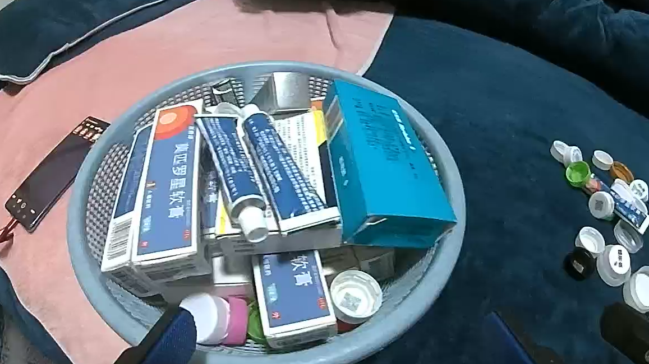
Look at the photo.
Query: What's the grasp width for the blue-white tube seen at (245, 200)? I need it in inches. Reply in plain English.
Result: The width across the blue-white tube seen at (245, 200) works out to 0.7 in.
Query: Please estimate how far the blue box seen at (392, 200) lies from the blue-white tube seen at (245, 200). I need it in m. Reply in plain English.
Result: The blue box seen at (392, 200) and the blue-white tube seen at (245, 200) are 0.073 m apart.
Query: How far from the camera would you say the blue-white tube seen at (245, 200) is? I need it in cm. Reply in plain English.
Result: In this image, the depth of the blue-white tube seen at (245, 200) is roughly 15.8 cm.
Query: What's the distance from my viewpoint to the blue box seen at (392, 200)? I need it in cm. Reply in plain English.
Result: The z-distance from the camera to the blue box seen at (392, 200) is 17.5 cm.
